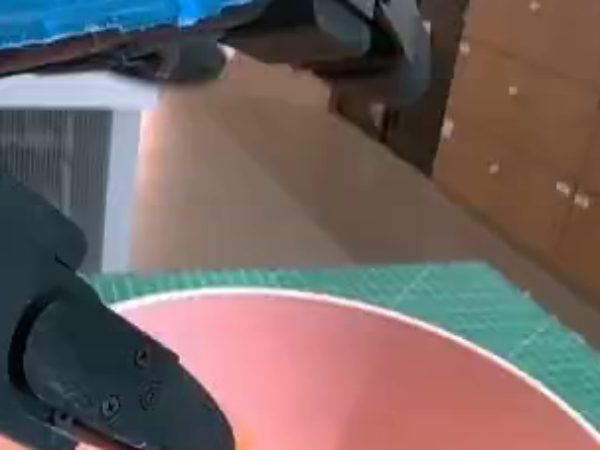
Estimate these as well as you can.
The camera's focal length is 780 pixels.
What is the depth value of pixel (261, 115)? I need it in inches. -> 116.6 inches
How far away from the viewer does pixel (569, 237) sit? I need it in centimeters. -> 202.8 centimeters
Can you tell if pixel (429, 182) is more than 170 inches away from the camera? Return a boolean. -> False
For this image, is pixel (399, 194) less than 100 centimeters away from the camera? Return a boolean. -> False
